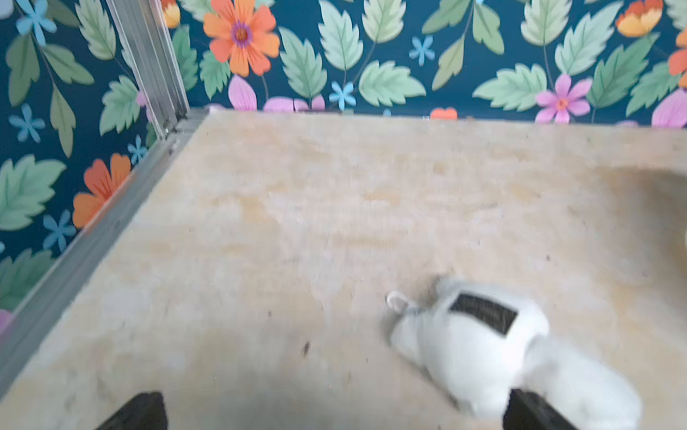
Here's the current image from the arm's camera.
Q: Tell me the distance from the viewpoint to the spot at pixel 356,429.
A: Roughly 19.0 centimeters
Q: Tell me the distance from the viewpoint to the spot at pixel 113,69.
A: Roughly 37.6 centimeters
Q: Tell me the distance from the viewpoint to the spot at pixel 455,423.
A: Roughly 19.1 centimeters
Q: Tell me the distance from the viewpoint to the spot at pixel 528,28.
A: Roughly 37.0 centimeters
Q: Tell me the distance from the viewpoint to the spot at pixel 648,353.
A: Roughly 21.7 centimeters
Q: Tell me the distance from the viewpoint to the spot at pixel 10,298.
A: Roughly 29.4 centimeters
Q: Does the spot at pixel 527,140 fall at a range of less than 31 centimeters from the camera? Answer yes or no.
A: No
